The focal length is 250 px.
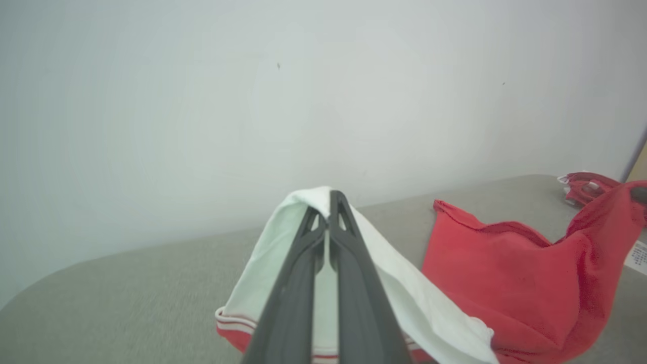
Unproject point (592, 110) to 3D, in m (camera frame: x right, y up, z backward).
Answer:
(0.886, 0.269, -0.755)

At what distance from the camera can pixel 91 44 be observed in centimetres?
36.9

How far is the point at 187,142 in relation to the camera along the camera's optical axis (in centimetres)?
46.4

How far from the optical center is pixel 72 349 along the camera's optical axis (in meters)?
0.216

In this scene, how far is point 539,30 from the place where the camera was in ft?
1.926

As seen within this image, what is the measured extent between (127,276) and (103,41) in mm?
374

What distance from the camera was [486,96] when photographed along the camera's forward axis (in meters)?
0.616

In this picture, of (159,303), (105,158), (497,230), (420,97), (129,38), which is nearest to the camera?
(159,303)

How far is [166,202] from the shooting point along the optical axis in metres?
0.494

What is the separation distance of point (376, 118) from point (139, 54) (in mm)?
463

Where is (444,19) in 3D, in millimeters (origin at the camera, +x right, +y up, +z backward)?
(260, 373, -512)

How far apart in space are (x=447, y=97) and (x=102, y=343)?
0.736 metres

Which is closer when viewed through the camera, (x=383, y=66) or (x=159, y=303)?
(x=159, y=303)

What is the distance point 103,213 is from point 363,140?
563 mm

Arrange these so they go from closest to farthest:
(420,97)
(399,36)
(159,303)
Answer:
(159,303) → (399,36) → (420,97)

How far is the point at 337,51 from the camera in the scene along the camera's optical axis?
0.479 metres

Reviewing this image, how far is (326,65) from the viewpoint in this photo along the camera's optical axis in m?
0.483

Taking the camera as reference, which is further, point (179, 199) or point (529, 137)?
point (529, 137)

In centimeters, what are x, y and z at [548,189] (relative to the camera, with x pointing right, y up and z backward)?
(50.6, 0.4, -53.2)

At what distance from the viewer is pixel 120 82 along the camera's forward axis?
15.71 inches

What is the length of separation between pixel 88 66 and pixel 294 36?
349mm

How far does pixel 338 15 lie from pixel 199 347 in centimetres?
55.3
